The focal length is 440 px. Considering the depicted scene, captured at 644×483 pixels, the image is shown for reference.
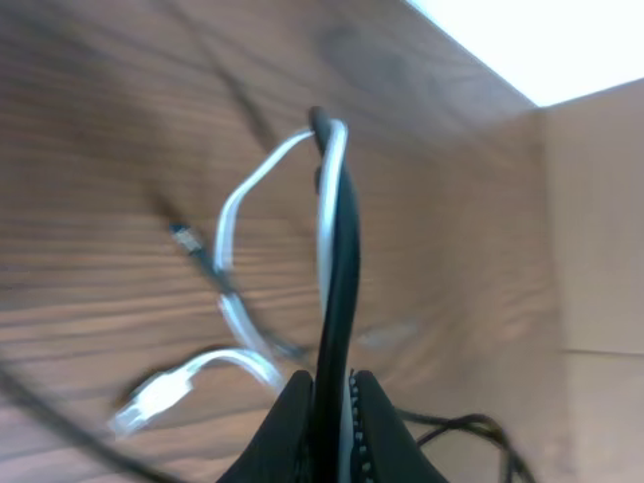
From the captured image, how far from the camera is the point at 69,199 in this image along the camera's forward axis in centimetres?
18.2

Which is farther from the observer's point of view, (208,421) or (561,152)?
(561,152)

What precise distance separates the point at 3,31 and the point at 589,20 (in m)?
0.55

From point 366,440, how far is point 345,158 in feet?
0.90

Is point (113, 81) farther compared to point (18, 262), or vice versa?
point (113, 81)

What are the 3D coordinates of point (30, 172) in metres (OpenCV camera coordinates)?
(-0.115, -0.027, 0.173)

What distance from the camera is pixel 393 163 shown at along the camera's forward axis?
0.37 m

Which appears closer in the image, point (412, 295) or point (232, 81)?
point (232, 81)

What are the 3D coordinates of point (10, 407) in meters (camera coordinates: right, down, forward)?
(-0.114, 0.061, 0.161)

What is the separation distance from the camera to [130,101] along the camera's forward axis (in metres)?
0.21

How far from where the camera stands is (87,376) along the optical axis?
0.592 feet

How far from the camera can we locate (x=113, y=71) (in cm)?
20.1

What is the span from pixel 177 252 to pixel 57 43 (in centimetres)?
10.3

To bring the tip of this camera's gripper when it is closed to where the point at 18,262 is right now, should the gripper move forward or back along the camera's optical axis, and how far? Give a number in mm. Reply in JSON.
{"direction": "forward", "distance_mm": 72}

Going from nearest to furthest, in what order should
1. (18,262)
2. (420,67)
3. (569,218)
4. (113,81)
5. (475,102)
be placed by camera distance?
(18,262), (113,81), (420,67), (475,102), (569,218)

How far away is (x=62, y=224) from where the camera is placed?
18.0cm

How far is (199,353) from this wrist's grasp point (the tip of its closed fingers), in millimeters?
141

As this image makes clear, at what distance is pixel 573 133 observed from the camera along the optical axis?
696mm

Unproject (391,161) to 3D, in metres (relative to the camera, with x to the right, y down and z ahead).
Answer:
(0.058, -0.067, 0.367)

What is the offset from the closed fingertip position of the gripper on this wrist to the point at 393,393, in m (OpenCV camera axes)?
(0.054, 0.085, 0.242)

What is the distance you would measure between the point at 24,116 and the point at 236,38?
0.421 ft

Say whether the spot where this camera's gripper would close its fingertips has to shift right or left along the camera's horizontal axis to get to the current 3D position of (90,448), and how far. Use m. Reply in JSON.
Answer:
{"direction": "left", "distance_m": 0.096}

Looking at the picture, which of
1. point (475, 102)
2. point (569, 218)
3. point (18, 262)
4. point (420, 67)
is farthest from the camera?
point (569, 218)

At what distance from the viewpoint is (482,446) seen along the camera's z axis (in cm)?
44.4

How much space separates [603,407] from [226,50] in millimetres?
748

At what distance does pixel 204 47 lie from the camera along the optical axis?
0.24m

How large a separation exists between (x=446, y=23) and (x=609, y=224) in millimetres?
425
